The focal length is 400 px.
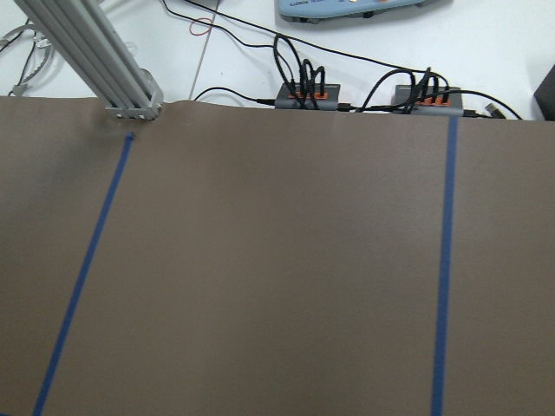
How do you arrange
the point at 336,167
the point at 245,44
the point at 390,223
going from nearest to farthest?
the point at 390,223
the point at 336,167
the point at 245,44

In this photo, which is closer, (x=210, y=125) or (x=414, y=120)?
(x=414, y=120)

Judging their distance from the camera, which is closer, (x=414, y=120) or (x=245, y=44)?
(x=414, y=120)

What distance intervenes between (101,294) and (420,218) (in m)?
0.365

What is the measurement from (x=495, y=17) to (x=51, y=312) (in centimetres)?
77.9

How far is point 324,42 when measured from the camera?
682mm

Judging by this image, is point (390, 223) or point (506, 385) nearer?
point (506, 385)

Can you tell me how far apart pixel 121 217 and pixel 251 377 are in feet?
0.799

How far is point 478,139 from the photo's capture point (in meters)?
0.463

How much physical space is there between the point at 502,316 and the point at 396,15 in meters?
0.528

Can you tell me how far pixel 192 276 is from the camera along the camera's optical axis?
0.446 metres

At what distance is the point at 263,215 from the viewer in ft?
1.520

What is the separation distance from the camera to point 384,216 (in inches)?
17.47

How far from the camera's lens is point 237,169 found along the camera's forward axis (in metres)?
0.490

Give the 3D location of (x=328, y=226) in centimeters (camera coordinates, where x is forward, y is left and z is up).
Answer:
(44.8, -5.6, -2.2)

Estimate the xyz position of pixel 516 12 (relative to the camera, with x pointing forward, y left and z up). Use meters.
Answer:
(0.656, -0.393, 0.320)

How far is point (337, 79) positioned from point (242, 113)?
0.674 feet

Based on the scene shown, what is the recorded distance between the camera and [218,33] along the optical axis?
0.729 metres

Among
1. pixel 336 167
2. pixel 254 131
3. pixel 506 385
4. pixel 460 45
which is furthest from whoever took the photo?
pixel 460 45

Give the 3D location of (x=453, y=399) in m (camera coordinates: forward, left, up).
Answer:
(0.369, -0.162, -0.179)

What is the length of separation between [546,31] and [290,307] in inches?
23.83

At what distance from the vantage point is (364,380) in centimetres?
38.5

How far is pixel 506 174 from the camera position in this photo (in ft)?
1.454
